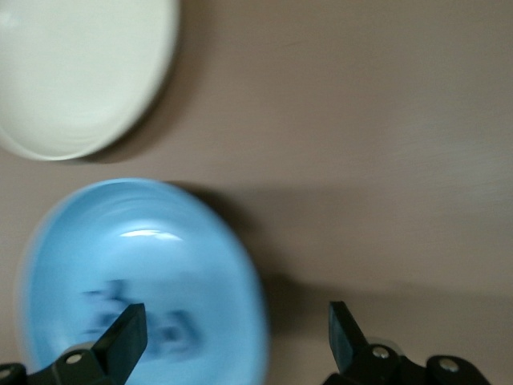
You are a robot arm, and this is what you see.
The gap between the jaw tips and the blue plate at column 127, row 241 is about 4.9 in.
